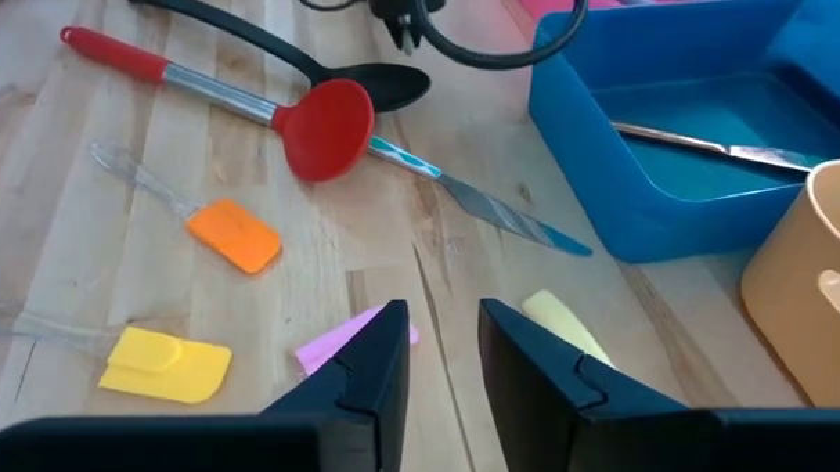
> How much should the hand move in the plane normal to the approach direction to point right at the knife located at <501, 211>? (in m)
right by 0.050, down by 0.028
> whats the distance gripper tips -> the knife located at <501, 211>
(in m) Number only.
0.199
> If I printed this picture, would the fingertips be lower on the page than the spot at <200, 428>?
no
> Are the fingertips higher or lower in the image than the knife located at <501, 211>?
lower
